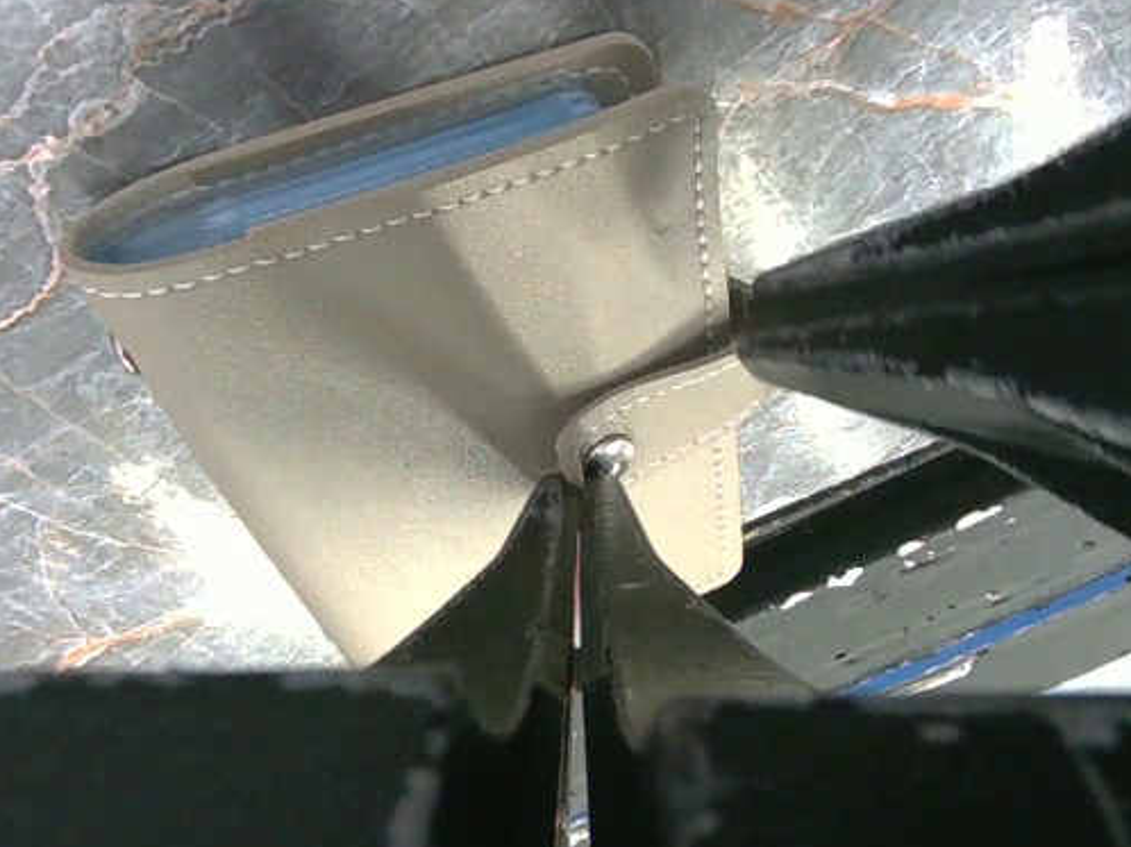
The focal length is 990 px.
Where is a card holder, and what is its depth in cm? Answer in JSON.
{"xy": [380, 339], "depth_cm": 12.5}
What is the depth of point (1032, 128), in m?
0.152
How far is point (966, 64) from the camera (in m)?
0.140
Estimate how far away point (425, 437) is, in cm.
13.9
